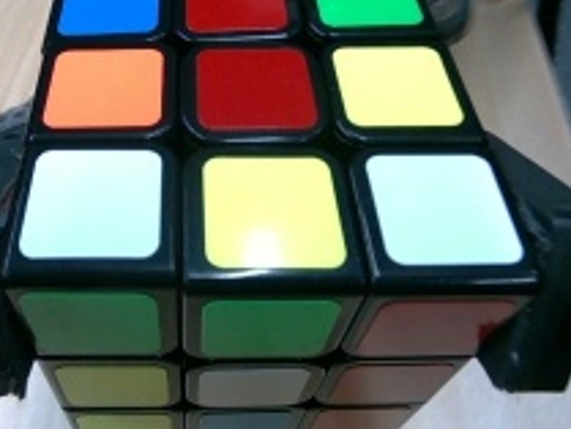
- distance from camera to the scrambled colour cube at pixel (263, 137): 0.075m.
- pixel (514, 310) distance from lens: 0.075m.
- distance between pixel (514, 310) and the scrambled colour cube at pixel (263, 137): 0.036m.
- camera-to-pixel (555, 211) distance: 0.078m.
- pixel (86, 9) depth from viewpoint: 0.083m.
